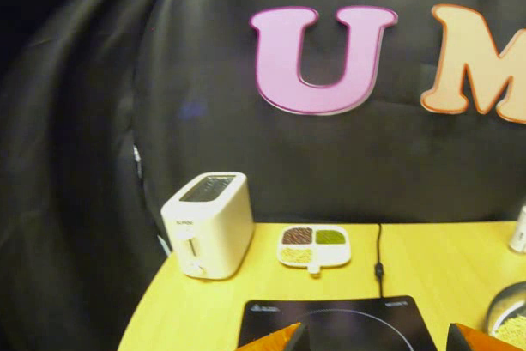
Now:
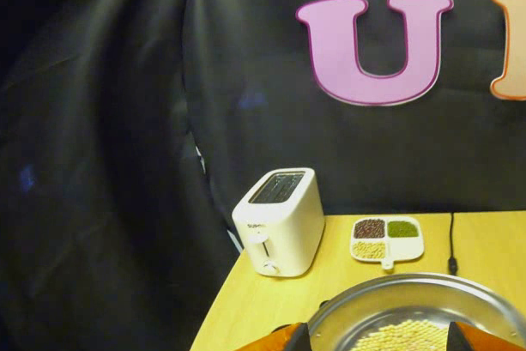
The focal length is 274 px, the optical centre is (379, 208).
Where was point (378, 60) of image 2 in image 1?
[319, 70]
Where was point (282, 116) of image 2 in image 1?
[220, 119]
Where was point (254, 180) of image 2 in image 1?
[186, 181]
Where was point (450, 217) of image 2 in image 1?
[378, 227]
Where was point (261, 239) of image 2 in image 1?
[188, 237]
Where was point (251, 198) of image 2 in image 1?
[182, 197]
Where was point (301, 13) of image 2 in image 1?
[255, 20]
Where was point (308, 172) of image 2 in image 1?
[239, 176]
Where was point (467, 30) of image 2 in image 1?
[407, 44]
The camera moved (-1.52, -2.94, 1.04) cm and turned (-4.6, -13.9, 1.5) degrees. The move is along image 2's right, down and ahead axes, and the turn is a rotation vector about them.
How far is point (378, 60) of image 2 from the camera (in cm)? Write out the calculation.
Match in image 1: (319, 70)
Lens distortion: too large to triangulate
Estimated depth ≈ 48.0 cm
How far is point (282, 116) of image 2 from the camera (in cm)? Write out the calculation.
Match in image 1: (220, 119)
Lens distortion: too large to triangulate
Estimated depth ≈ 57.7 cm
